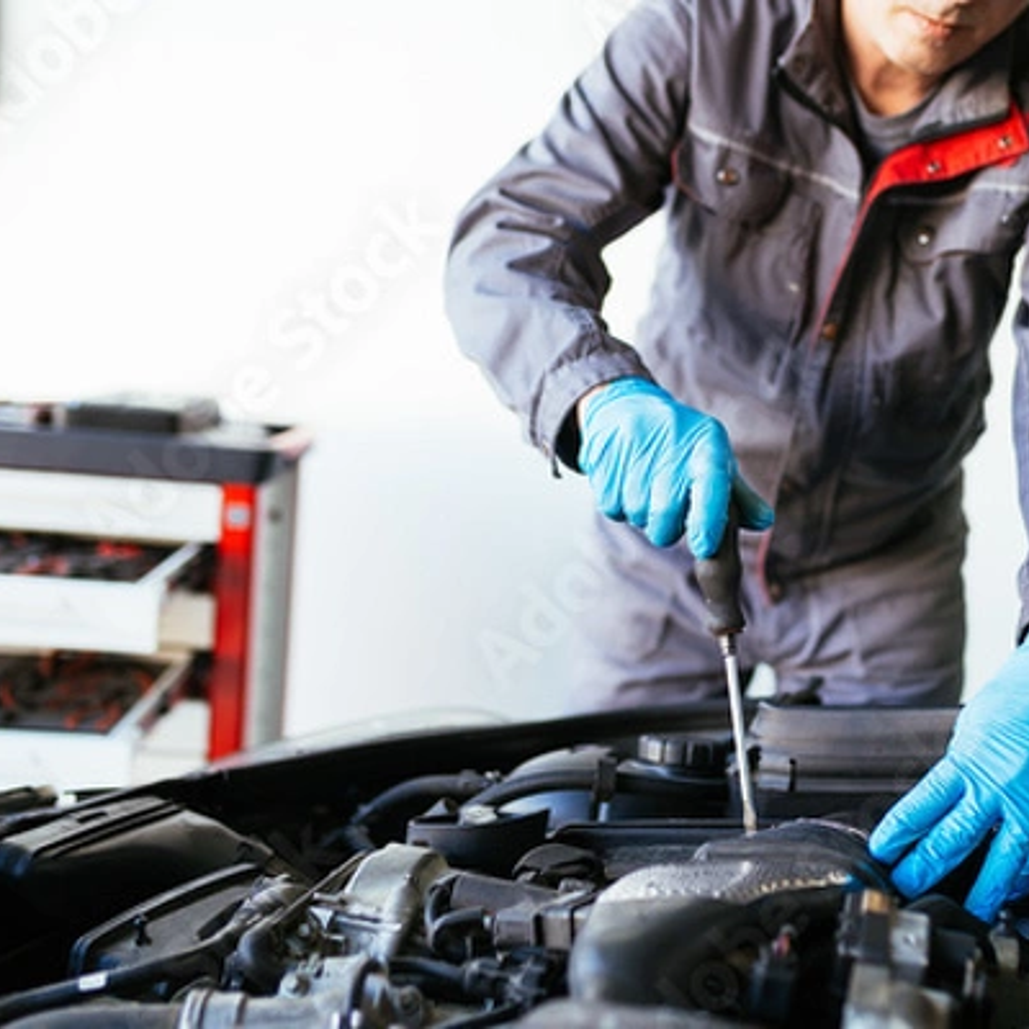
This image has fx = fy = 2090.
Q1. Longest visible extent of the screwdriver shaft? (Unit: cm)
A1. Around 12cm.

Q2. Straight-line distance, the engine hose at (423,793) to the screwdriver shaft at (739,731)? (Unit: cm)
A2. Around 23cm.

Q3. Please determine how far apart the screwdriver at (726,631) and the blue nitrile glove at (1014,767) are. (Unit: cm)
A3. Around 21cm.

